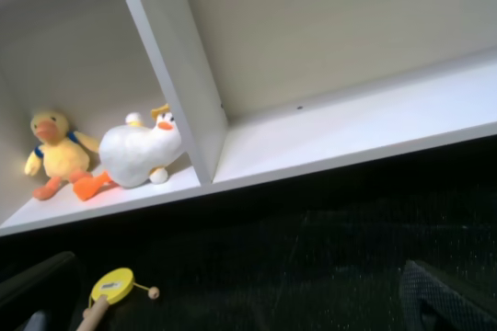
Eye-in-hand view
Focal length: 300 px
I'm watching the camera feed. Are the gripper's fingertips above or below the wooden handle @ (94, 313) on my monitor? Above
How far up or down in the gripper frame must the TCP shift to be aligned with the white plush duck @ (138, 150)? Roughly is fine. Down by 7 cm
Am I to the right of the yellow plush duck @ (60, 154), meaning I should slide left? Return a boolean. True
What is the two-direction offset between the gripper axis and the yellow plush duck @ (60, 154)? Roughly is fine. Left by 25 cm, down by 12 cm
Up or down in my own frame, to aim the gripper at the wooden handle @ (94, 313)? Down
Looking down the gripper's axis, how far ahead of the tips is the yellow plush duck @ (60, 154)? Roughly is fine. 32 cm
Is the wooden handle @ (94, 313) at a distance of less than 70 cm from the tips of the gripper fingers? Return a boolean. True
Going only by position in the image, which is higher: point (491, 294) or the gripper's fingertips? The gripper's fingertips
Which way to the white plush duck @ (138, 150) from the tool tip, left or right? Left
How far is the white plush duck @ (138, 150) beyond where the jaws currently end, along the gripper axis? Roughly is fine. 24 cm
